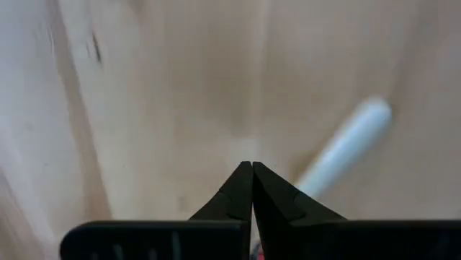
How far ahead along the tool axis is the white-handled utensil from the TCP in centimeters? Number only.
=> 1.8
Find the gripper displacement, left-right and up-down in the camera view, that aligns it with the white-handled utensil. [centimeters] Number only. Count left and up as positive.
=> (-5.1, 0.6)
